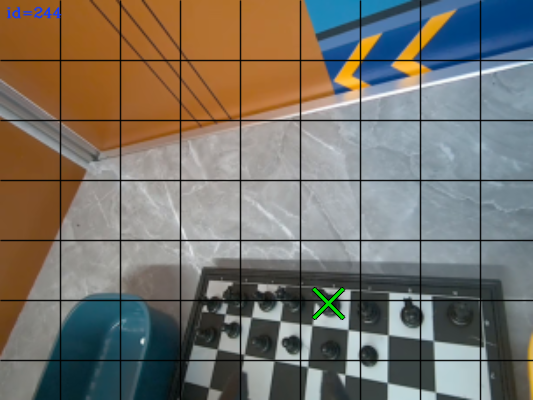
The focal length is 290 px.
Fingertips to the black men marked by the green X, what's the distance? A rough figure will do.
7 inches.
